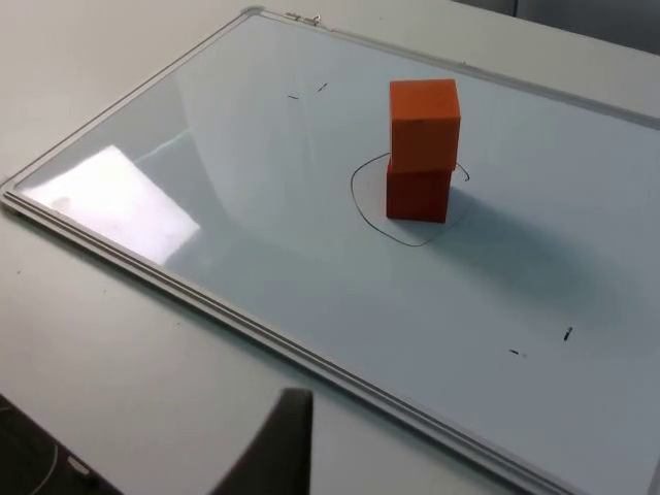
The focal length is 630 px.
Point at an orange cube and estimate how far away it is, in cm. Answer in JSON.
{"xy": [425, 110], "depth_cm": 45.5}
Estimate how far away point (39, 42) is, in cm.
76.8
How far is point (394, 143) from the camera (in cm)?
46.8
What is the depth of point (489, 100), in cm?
63.3
